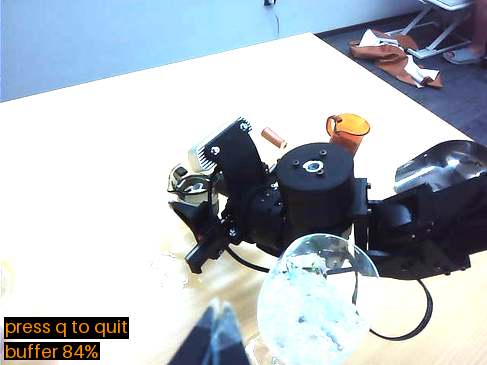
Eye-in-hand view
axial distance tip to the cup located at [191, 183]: 293 mm
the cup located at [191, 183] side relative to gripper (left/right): left
